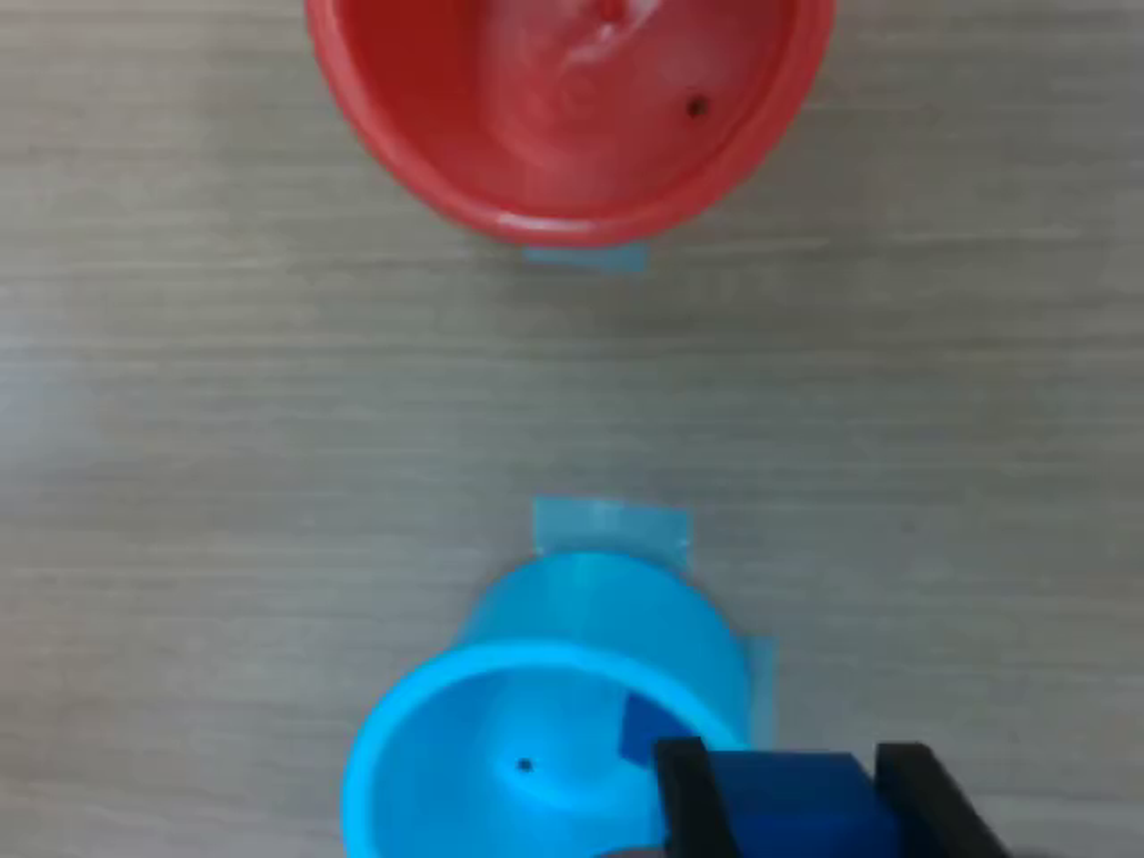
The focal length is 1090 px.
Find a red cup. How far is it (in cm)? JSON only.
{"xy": [558, 124], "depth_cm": 26.8}
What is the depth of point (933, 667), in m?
0.297
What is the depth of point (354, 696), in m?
0.332
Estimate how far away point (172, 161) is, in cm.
29.3
